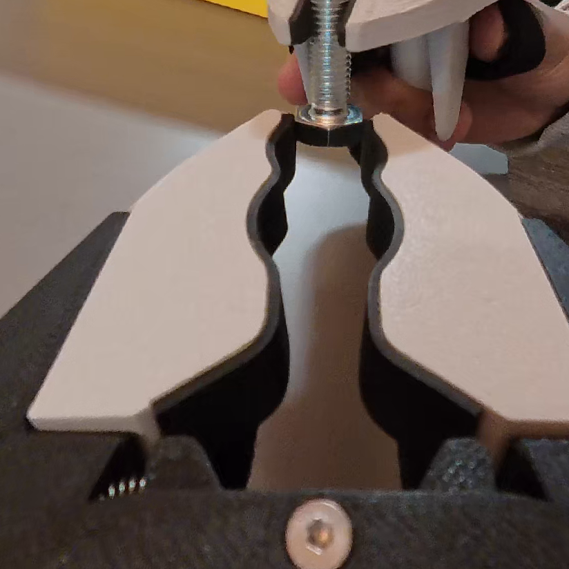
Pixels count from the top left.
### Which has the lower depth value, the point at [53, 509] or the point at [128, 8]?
The point at [53, 509]

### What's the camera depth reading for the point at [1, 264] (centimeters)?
22cm

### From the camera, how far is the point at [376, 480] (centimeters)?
19cm

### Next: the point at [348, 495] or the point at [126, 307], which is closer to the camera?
The point at [348, 495]

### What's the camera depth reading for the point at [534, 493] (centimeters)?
6cm

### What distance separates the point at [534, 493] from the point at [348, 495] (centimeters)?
2cm

